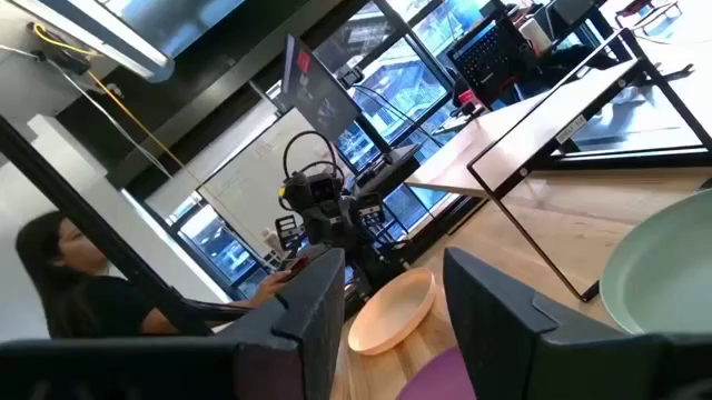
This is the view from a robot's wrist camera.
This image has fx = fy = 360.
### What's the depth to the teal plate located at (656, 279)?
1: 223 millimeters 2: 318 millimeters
2: 318 millimeters

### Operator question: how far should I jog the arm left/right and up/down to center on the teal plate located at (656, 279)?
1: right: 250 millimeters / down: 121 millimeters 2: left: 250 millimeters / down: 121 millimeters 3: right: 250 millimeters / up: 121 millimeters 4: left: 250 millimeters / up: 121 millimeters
1: right: 250 millimeters / down: 121 millimeters

